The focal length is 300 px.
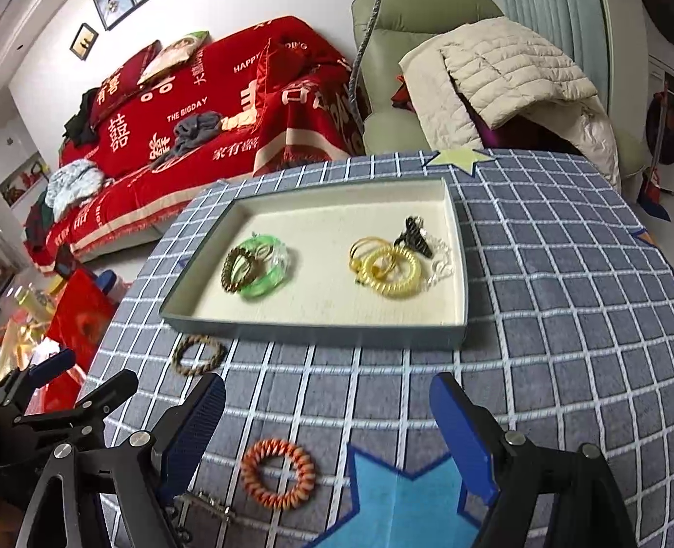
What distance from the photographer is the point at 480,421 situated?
0.077 meters

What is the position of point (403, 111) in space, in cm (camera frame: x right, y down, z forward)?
(19.5, -47.6, 77.3)

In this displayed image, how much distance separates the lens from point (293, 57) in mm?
1005

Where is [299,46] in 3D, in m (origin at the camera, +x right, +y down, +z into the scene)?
(-0.176, -1.169, 1.197)

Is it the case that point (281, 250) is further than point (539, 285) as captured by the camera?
Yes

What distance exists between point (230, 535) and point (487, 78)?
0.810 m

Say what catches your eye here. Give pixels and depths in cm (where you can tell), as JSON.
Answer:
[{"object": "green bangle", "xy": [269, 286]}, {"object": "metal hair clip", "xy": [204, 504], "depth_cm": 16.0}, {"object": "yellow coil tie", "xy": [394, 269]}, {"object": "shallow grey tray", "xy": [314, 331], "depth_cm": 22.6}, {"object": "brown braided tie", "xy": [198, 353]}, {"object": "orange coil tie", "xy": [278, 472]}]

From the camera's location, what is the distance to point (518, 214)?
0.306 meters

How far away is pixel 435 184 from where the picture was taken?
13.15 inches

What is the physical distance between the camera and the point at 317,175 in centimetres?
46.3

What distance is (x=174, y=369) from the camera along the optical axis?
258 millimetres

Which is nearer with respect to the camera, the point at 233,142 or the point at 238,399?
the point at 238,399

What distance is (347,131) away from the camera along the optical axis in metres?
0.980

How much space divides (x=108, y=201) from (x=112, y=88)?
2.850 feet

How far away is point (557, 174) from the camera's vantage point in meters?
0.352

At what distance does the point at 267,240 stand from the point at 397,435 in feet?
0.794

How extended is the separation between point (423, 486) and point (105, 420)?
0.322 m

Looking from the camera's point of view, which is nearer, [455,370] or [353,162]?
[455,370]
